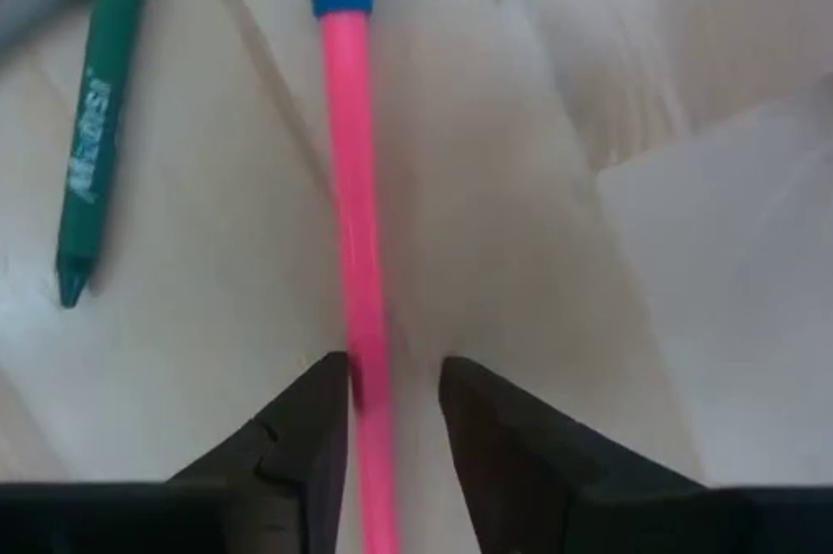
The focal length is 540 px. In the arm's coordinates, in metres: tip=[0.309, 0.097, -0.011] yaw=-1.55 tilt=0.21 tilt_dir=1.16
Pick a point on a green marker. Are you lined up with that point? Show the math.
Green marker: pixel (96, 137)
Where the gripper would land: (400, 372)
Error right in the image ≈ -0.059 m
Error up in the image ≈ 0.046 m
Image right, in the arm's axes = (cos(yaw), sin(yaw)) = (cos(-1.55), sin(-1.55)) = (0.021, -1.000)
Image up, in the arm's axes = (-sin(yaw), cos(yaw)) = (1.000, 0.021)
Move = error right × image right + error up × image up = -0.059 × (0.021, -1.000) + 0.046 × (1.000, 0.021) = (0.045, 0.060) m
Target = tip + move = (0.309, 0.097) + (0.045, 0.060) = (0.354, 0.157) m
Length of the move = √(0.045² + 0.060²) = 0.075 m
Lined up (within 0.02 m)? 0.075 ≥ 0.02, so no
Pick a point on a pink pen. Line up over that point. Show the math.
Pink pen: pixel (355, 228)
Where the gripper would land: (400, 372)
Error right in the image ≈ -0.008 m
Error up in the image ≈ 0.030 m
Image right, in the arm's axes = (cos(yaw), sin(yaw)) = (cos(-1.55), sin(-1.55)) = (0.021, -1.000)
Image up, in the arm's axes = (-sin(yaw), cos(yaw)) = (1.000, 0.021)
Move = error right × image right + error up × image up = -0.008 × (0.021, -1.000) + 0.030 × (1.000, 0.021) = (0.030, 0.009) m
Target = tip + move = (0.309, 0.097) + (0.030, 0.009) = (0.339, 0.106) m
Length of the move = √(0.030² + 0.009²) = 0.031 m
Lined up to begin with (within 0.02 m)? 0.031 ≥ 0.02, so no
